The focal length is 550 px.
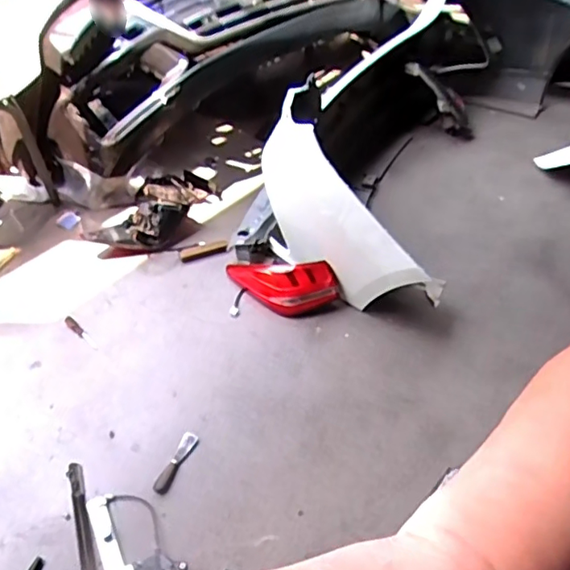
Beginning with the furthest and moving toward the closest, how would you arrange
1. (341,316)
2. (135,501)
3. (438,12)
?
(438,12)
(341,316)
(135,501)

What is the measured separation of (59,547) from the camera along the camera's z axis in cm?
125.4

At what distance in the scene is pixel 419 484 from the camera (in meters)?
1.423

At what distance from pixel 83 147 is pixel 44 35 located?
0.354 metres

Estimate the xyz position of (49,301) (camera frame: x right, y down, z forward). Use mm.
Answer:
(-743, 52, 1733)

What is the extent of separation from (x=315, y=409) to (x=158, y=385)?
0.441 m

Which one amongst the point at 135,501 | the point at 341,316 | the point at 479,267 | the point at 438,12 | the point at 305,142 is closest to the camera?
the point at 135,501

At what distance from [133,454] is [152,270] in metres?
0.644

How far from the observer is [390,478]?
56.26 inches

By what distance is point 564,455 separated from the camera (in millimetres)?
247

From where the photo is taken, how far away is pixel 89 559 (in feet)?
4.048

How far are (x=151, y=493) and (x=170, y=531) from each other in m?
0.105

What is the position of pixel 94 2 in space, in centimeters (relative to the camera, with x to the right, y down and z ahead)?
(-61.2, -90.9, 176.3)

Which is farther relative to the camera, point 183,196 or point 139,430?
point 183,196

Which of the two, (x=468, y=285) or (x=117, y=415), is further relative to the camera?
(x=468, y=285)

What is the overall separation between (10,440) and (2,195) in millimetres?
966

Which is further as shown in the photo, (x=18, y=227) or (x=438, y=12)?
(x=438, y=12)

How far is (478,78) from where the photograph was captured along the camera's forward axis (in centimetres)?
252.2

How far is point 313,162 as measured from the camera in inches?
58.59

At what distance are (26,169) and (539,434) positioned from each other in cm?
204.8

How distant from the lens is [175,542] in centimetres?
127.0

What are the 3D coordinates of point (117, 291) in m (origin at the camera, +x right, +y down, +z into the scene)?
(-0.526, 0.021, 1.722)

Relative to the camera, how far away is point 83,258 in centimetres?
175.0
